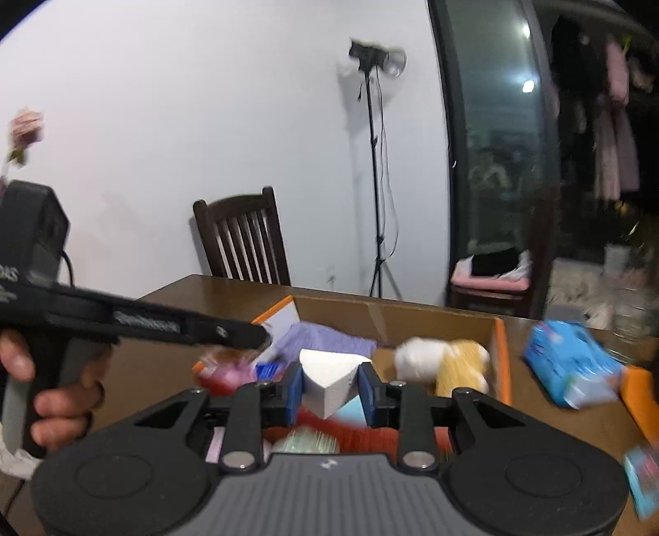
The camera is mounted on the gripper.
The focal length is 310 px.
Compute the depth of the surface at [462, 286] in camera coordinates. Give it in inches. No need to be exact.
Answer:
55 in.
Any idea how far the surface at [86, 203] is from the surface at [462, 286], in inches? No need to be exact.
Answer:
60 in.
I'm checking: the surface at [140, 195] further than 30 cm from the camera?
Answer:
Yep.
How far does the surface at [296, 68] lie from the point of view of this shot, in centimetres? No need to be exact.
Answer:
119 cm.
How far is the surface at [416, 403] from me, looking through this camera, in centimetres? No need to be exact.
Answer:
9 cm.
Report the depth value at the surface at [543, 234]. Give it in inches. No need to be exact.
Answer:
44 in.
